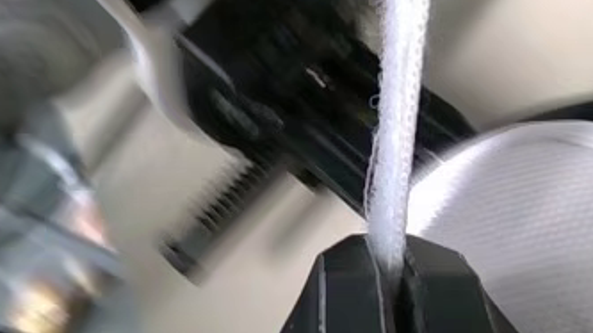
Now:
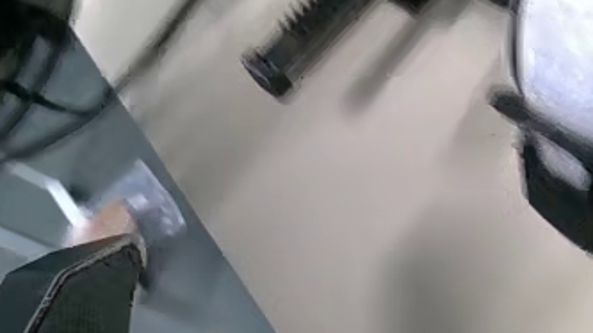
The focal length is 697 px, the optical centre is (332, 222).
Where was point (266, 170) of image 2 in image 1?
[195, 302]
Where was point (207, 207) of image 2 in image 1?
[144, 326]
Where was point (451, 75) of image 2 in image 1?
hidden
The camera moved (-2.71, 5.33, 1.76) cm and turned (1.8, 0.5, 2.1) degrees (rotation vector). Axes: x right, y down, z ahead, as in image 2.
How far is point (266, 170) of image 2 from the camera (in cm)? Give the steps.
In image 1: (195, 302)
Lens distortion: small
Corrected for the turn = (195, 302) rotated by (-1.8, -0.5, -2.1) degrees = (192, 330)
Shift in y = 330 − 170 = 160 px
Pixels from centre = 330 − 222 = 108 px
Depth = (focal length × move down − pixels from centre × move ahead) ÷ shift = (697 × 5.33 − 108 × 1.76) ÷ 160 = (3715.01 − 190.08) ÷ 160 = 3524.93 ÷ 160 = 22.0 cm
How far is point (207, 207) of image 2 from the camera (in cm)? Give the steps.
In image 1: (144, 326)
Lens distortion: small
Corrected for the turn = (144, 326) rotated by (-1.8, -0.5, -2.1) degrees = (141, 356)
Shift in y = 356 − 207 = 149 px
Pixels from centre = 356 − 222 = 134 px
Depth = (focal length × move down − pixels from centre × move ahead) ÷ shift = (697 × 5.33 − 134 × 1.76) ÷ 149 = (3715.01 − 235.84) ÷ 149 = 3479.17 ÷ 149 = 23.4 cm
